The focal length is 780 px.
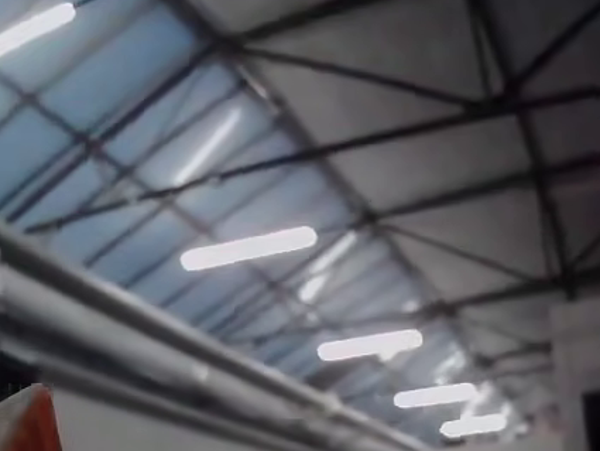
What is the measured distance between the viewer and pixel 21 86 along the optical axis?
14.887ft

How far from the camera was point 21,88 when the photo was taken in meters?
4.536

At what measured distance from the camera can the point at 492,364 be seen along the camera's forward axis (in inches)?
317.45

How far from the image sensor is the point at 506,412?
308.78 inches

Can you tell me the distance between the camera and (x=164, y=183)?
5718 mm
